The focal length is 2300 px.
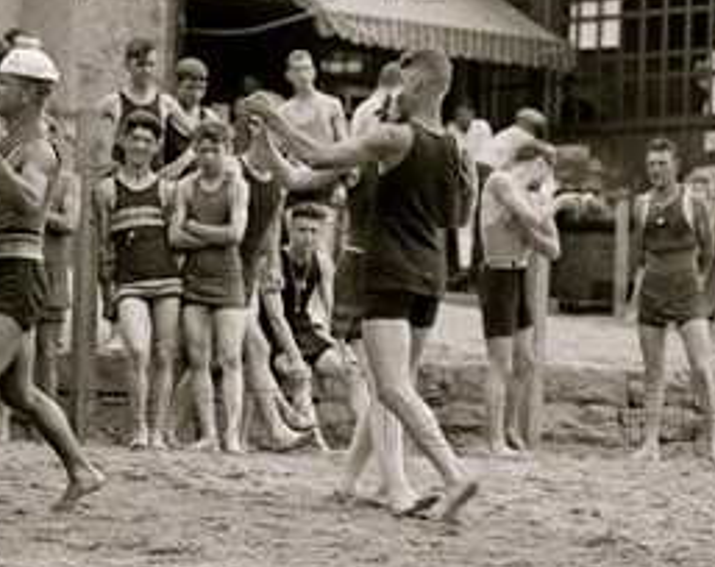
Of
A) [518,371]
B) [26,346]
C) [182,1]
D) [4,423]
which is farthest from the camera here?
[182,1]

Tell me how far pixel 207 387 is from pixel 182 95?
1.72 metres

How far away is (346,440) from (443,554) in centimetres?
423

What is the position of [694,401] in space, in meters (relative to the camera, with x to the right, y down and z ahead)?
(2.06, 0.72, 14.12)

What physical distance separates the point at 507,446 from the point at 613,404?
1.42m

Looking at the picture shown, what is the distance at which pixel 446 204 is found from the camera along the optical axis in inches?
352

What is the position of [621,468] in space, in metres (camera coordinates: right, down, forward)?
(1.37, 0.95, 11.95)

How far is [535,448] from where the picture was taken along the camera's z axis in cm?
1266

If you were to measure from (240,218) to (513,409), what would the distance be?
224 cm

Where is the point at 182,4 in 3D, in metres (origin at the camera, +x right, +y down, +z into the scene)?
(-1.74, -2.77, 22.67)

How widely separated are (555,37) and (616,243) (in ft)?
12.6

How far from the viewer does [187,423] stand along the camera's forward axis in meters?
11.6

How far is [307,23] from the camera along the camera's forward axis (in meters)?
24.2

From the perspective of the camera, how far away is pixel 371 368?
888cm

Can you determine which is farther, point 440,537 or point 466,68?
point 466,68

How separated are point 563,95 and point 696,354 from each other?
11.8 m

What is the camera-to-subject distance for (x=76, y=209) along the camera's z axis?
435 inches

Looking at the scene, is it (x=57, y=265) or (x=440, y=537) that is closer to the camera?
(x=440, y=537)

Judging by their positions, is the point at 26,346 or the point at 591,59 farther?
the point at 591,59

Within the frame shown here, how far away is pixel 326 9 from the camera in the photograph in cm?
2130

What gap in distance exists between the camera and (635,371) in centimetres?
1393

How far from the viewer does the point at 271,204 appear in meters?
11.5

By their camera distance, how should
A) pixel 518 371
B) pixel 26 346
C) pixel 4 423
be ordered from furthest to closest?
pixel 518 371
pixel 4 423
pixel 26 346
